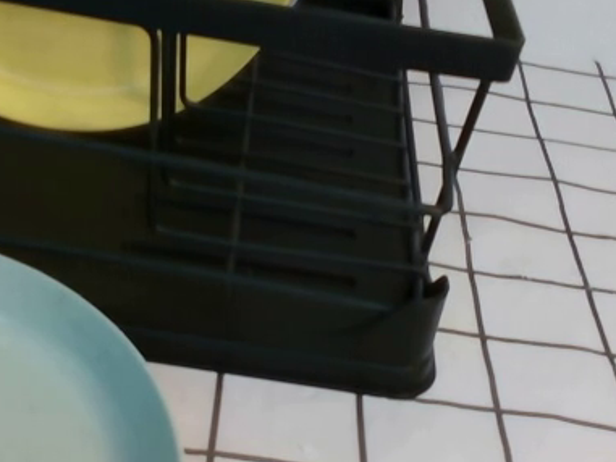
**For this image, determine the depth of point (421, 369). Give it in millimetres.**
The camera is 356mm from point (421, 369).

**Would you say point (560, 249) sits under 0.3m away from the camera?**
Nope

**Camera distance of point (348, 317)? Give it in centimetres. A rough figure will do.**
Around 35cm.

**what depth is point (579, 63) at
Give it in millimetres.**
The depth is 622mm.

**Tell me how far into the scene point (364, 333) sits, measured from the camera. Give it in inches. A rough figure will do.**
Maybe 14in.

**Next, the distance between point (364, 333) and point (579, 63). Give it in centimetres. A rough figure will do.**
They're about 34cm apart.

